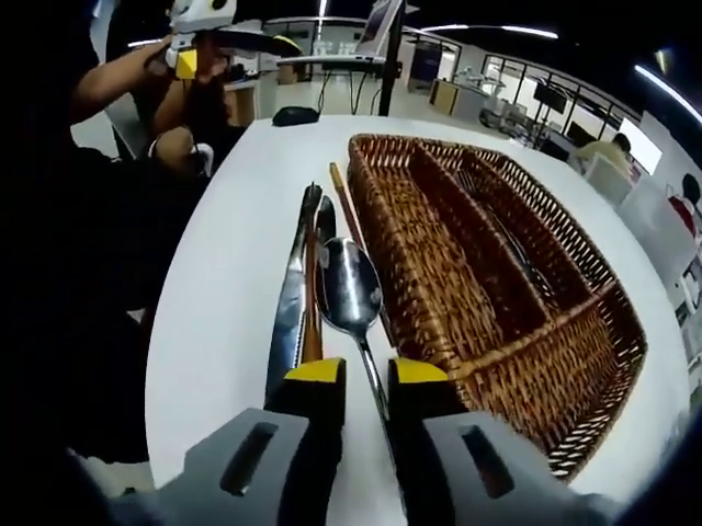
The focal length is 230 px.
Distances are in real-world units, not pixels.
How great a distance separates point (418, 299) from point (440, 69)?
6309 millimetres

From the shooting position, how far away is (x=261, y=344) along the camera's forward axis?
0.427 feet

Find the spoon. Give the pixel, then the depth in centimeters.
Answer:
[349,288], 14.3 centimeters

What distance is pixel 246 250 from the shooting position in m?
0.18

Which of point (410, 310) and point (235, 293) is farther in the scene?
point (235, 293)

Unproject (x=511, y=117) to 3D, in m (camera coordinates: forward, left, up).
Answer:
(3.810, -3.386, 3.163)

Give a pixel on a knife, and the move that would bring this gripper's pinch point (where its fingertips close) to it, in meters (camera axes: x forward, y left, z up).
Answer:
(286,318), offset (0.016, 0.063, 0.013)

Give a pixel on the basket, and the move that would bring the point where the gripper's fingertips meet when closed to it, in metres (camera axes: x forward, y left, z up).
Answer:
(517, 367), offset (-0.004, -0.098, -0.025)

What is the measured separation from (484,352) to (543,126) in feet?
16.62

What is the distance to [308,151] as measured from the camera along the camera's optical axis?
316mm

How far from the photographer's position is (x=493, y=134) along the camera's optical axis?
145.77 inches

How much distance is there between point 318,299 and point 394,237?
0.210ft

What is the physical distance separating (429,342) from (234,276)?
0.15 meters

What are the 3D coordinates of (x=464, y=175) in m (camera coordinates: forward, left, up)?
(0.281, -0.136, 0.108)

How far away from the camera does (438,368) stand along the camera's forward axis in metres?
0.09

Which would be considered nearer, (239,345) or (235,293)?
(239,345)

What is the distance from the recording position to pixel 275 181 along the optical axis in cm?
25.5

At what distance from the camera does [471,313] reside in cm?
15.2

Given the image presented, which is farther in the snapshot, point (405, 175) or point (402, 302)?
point (405, 175)

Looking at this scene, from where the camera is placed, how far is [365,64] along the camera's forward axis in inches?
16.80
